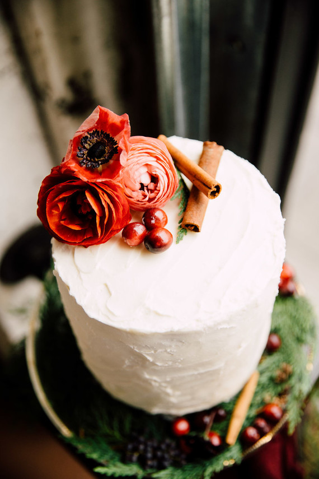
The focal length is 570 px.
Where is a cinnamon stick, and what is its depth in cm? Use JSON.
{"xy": [197, 195], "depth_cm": 37.8}
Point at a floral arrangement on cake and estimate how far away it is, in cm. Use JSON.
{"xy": [124, 186], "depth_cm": 35.7}
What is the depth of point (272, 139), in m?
0.61
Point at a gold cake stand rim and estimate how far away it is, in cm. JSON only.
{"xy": [57, 418], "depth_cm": 47.0}
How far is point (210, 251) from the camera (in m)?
0.36
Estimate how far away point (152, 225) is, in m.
0.36
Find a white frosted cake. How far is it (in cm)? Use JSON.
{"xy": [180, 298], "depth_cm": 35.0}
